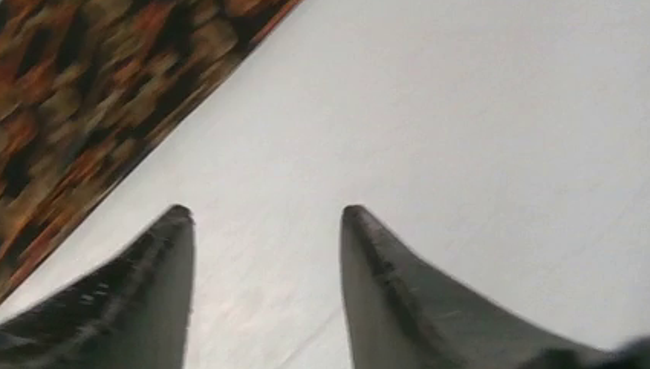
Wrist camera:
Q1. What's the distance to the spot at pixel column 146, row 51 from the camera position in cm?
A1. 21.3 centimetres

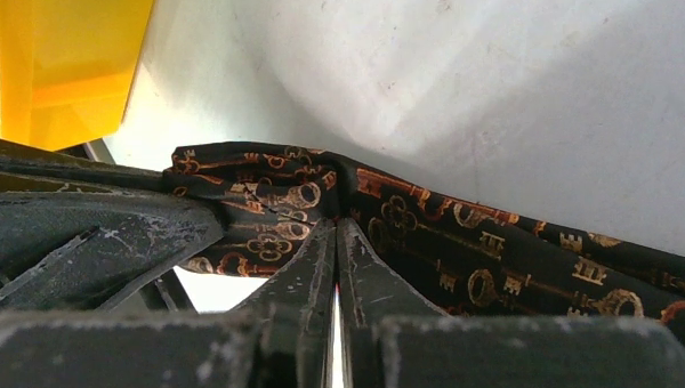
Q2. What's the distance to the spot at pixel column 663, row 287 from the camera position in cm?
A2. 9.5 centimetres

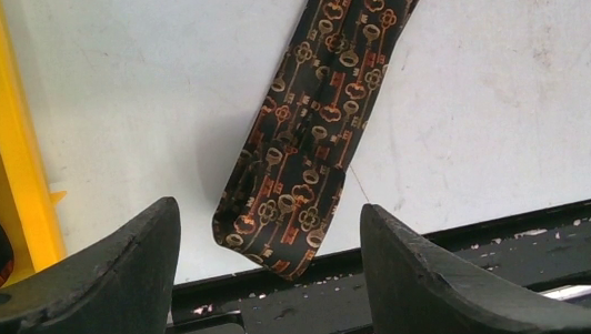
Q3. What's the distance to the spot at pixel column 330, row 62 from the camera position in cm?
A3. 28.4 centimetres

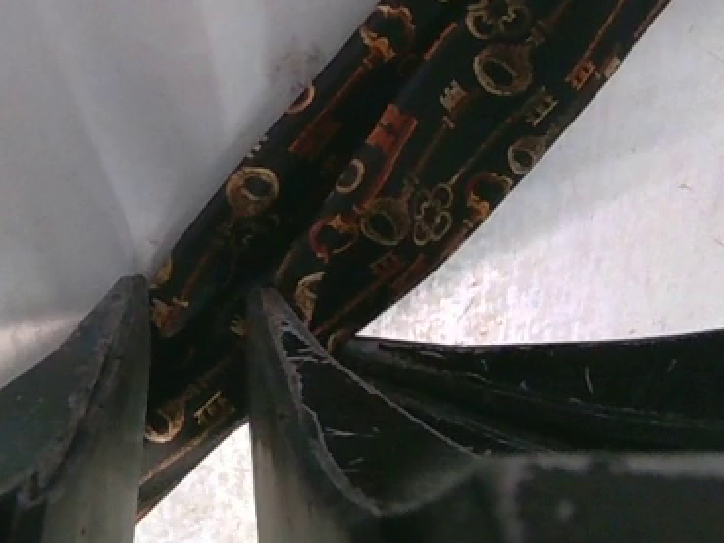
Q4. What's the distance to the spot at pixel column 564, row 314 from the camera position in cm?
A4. 21.5 centimetres

